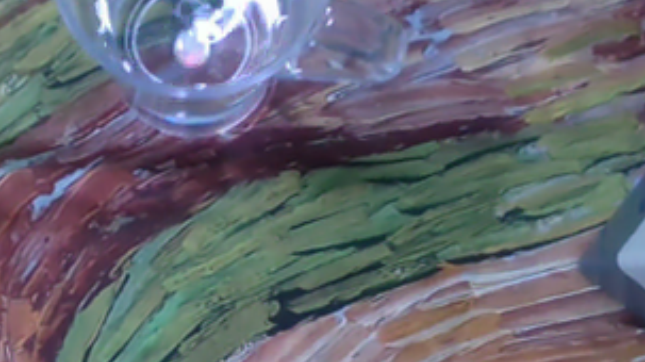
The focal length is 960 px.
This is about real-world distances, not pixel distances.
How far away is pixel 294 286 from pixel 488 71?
0.130 m

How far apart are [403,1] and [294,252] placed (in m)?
0.124

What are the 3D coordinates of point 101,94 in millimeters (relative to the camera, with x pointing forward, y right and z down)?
(424, -98, -39)

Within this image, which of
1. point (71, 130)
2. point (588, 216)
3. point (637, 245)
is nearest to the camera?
point (637, 245)

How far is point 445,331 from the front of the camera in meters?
0.432

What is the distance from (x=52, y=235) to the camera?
41.4cm

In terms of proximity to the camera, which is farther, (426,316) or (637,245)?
(426,316)

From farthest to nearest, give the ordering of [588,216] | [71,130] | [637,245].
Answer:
1. [588,216]
2. [71,130]
3. [637,245]

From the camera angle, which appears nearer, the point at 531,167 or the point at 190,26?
the point at 190,26

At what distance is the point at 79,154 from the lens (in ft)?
1.374

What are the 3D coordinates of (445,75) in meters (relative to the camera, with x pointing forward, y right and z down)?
(0.447, 0.055, -0.047)

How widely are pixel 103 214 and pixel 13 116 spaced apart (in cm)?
5.9

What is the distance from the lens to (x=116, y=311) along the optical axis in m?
0.414

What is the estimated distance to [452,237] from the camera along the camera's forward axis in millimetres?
438

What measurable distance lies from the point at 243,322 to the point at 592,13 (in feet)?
0.687

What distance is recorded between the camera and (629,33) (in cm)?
46.0

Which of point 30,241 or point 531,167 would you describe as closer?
point 30,241

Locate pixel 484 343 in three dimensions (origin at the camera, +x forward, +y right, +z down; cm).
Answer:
(43.3, 7.1, 7.2)

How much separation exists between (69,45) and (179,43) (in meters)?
0.053

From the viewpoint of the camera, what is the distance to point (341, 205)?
43.2 centimetres

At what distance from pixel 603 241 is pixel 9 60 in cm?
27.5

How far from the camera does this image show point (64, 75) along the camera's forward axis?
424 mm

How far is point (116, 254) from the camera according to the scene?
41.7 centimetres
